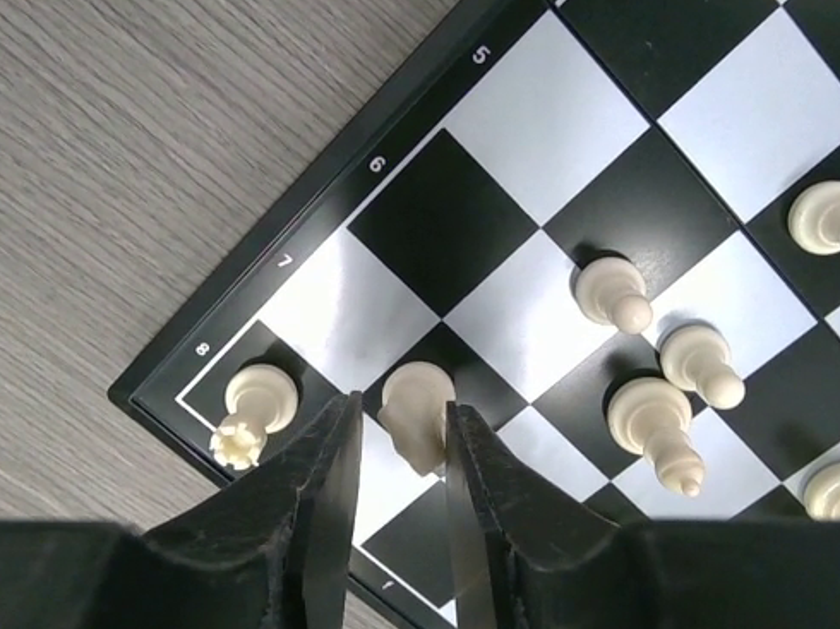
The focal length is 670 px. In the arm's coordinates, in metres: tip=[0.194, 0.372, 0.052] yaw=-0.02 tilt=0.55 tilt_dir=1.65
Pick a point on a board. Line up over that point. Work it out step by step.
Board: at (636, 93)
Where the gripper would land: (400, 414)
Error right in the picture ≈ 0.049 m
Error up in the picture ≈ 0.068 m
Picture right, in the arm's axes = (cos(yaw), sin(yaw)) = (cos(-0.02), sin(-0.02)) = (1.000, -0.020)
Picture up, in the arm's axes = (-sin(yaw), cos(yaw)) = (0.020, 1.000)
Move = error right * picture right + error up * picture up = 0.049 * (1.000, -0.020) + 0.068 * (0.020, 1.000) = (0.050, 0.067) m
Goal = tip + move = (0.194, 0.372) + (0.050, 0.067) = (0.244, 0.439) m
Length of the move = sqrt(0.050^2 + 0.067^2) = 0.084 m
Lined up before moving (within 0.02 m)? 0.084 >= 0.02, so no
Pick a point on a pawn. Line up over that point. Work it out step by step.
Pawn: at (830, 218)
Where the gripper would land: (400, 414)
Error right in the picture ≈ 0.090 m
Error up in the picture ≈ 0.044 m
Picture right, in the arm's axes = (cos(yaw), sin(yaw)) = (cos(-0.02), sin(-0.02)) = (1.000, -0.020)
Picture up, in the arm's axes = (-sin(yaw), cos(yaw)) = (0.020, 1.000)
Move = error right * picture right + error up * picture up = 0.090 * (1.000, -0.020) + 0.044 * (0.020, 1.000) = (0.091, 0.042) m
Goal = tip + move = (0.194, 0.372) + (0.091, 0.042) = (0.285, 0.414) m
Length of the move = sqrt(0.091^2 + 0.042^2) = 0.100 m
Lined up before moving (within 0.02 m)? 0.100 >= 0.02, so no
